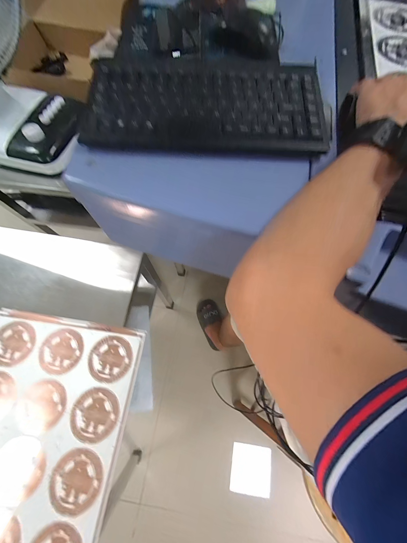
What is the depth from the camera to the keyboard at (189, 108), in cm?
25.9
